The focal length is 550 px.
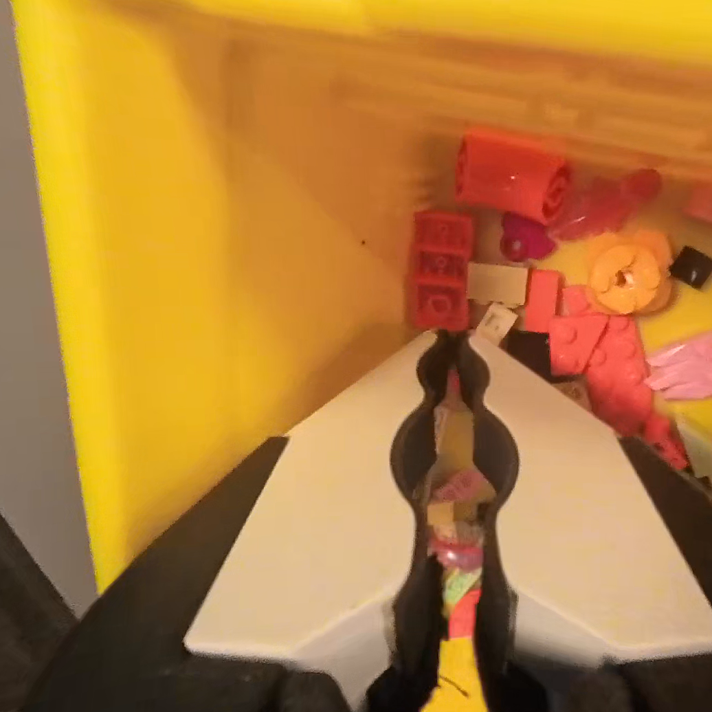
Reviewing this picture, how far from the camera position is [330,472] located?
90 millimetres

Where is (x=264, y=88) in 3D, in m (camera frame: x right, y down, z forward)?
(-0.012, -0.040, 0.091)

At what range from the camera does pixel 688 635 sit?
57 mm

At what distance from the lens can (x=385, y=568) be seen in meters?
0.072

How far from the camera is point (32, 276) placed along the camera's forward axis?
0.222 m

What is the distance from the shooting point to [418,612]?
0.070 meters

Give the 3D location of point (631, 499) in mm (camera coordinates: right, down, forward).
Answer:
(42, 22, 76)

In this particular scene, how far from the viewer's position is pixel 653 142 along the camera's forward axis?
0.269 feet

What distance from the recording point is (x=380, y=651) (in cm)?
6.8

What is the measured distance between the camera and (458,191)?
0.448 ft

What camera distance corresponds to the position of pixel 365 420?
10.0 cm

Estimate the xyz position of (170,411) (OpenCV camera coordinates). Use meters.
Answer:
(-0.027, 0.009, 0.094)
